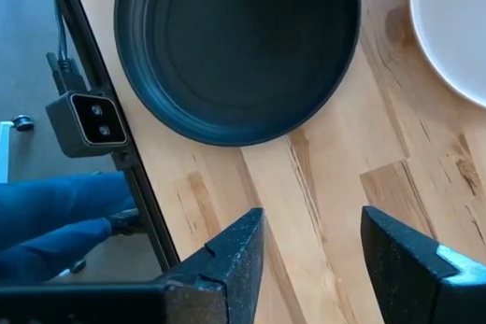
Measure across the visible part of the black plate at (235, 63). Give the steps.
Actual size ≈ 17.5 cm
Edge pixels: (126, 72), (343, 72)
Size in pixels = 343 - 126 = 217 px
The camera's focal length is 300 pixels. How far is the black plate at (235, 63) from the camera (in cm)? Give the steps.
Depth = focal length * actual size / size in pixels = 300 * 17.5 / 217 = 24.2 cm
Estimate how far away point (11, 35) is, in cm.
118.2
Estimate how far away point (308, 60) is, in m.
0.246
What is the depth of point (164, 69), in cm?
26.0
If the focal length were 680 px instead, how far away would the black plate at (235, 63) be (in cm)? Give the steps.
Depth = focal length * actual size / size in pixels = 680 * 17.5 / 217 = 54.8 cm
